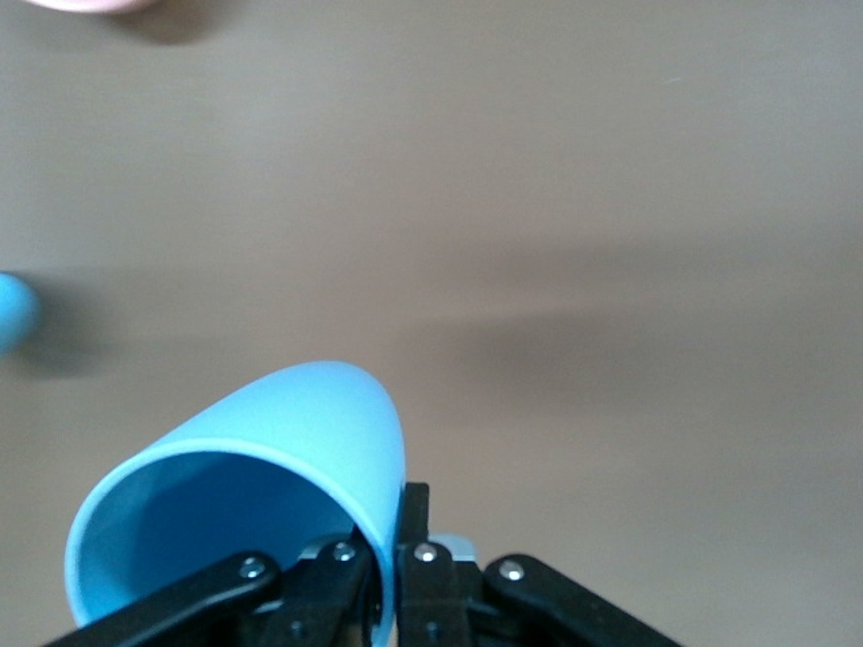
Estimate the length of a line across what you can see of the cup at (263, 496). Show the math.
Real size ≈ 7.1 cm
Edge pixels: (96, 485), (397, 506)
Size in pixels = √((397 − 96)² + (506 − 485)²) = 302 px
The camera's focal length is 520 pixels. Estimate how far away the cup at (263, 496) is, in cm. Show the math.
Distance = focal length × real size / size in pixels = 520 × 7.1 / 302 = 12.2 cm
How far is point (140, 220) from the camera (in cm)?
37.7
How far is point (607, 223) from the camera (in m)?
0.383
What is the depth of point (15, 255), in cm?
38.3
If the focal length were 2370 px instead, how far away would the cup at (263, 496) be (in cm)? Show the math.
Distance = focal length × real size / size in pixels = 2370 × 7.1 / 302 = 55.7 cm
